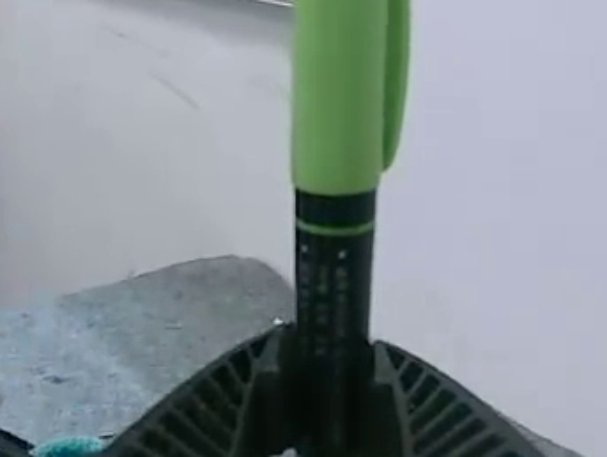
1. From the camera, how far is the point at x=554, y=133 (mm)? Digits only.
509
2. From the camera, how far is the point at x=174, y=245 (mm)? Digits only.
894
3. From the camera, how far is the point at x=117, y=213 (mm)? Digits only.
982
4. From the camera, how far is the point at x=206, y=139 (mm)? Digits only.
814
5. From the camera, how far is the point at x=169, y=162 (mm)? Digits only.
875
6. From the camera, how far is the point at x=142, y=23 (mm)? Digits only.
866
